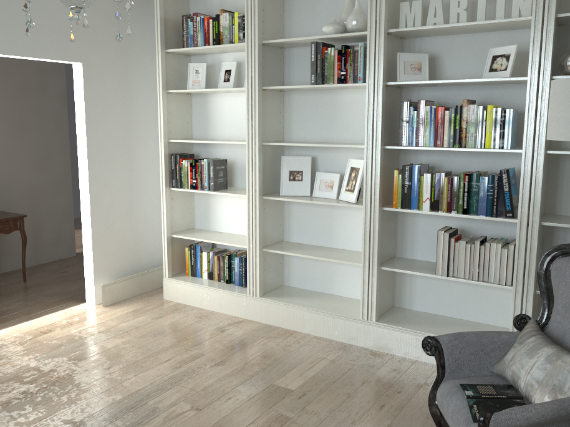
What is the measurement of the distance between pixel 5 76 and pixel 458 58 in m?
4.38

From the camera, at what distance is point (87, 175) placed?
4530 mm

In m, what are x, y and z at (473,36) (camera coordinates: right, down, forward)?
(1.21, -1.13, 3.54)

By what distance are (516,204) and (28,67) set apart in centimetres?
492

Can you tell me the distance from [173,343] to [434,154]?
88.4 inches

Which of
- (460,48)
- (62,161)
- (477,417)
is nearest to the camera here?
(477,417)

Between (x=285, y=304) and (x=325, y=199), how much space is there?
2.79 ft

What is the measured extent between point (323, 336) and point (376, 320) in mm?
445

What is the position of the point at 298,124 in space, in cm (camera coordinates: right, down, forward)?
(11, -69, 433)

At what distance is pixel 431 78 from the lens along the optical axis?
372 cm

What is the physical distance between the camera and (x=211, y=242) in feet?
14.9

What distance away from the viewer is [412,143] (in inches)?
140

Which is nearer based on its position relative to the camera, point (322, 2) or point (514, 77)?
point (514, 77)

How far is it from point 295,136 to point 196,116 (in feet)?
3.44

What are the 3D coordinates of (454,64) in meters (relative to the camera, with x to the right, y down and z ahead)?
(1.12, -0.98, 3.62)

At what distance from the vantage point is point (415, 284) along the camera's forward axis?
3.98m

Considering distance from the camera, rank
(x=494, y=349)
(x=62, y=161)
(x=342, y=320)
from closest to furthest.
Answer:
1. (x=494, y=349)
2. (x=342, y=320)
3. (x=62, y=161)

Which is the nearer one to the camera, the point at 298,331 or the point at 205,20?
the point at 298,331

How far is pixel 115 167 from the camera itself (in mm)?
4750

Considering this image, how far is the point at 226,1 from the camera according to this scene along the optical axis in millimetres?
4543

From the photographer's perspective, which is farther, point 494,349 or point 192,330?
point 192,330

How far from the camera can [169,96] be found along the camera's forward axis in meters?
4.66

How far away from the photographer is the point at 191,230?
4982 millimetres
